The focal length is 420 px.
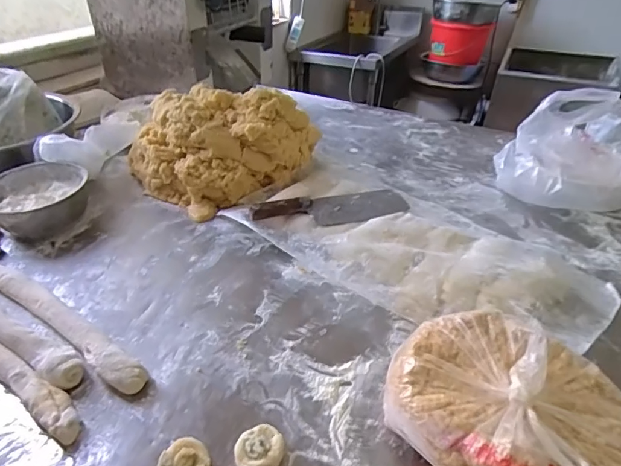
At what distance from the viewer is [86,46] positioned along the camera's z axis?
1340mm

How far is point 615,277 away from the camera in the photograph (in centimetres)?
74.4

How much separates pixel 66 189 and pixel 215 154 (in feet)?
1.000

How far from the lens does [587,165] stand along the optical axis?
85.6cm

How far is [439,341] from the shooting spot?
0.502 metres

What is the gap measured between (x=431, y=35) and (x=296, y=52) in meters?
0.724

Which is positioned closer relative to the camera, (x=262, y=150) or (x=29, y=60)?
(x=262, y=150)

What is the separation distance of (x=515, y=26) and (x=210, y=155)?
2175mm

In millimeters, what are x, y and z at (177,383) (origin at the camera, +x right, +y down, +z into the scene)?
(-175, 196, 537)

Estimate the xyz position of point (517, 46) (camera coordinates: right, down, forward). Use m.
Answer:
(1.101, -0.998, 2.351)

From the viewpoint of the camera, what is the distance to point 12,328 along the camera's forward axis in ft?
1.820

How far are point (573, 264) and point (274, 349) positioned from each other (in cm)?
53.9

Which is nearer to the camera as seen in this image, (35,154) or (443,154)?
(35,154)

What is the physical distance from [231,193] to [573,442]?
645 millimetres

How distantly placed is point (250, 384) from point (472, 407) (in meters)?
0.263

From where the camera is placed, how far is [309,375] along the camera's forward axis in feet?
1.838

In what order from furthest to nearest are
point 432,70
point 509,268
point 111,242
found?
point 432,70
point 111,242
point 509,268

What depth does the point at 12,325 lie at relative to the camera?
55.7cm

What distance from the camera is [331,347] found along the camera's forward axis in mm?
599

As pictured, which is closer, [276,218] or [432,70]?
[276,218]

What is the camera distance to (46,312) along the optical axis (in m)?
0.593

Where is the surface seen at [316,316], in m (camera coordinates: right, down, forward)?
(0.008, 0.127, 0.643)

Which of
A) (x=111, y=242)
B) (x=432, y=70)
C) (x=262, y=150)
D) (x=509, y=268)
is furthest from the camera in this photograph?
(x=432, y=70)
